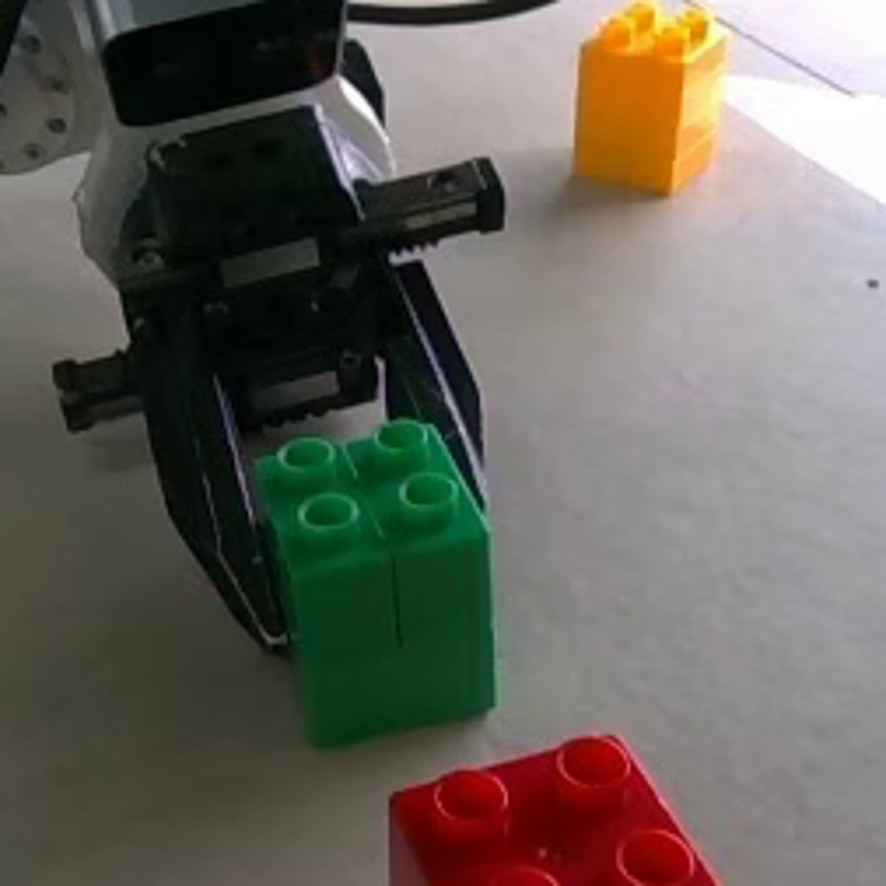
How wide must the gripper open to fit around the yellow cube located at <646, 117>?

1.5 inches

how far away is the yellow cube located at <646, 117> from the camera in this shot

14.6 inches

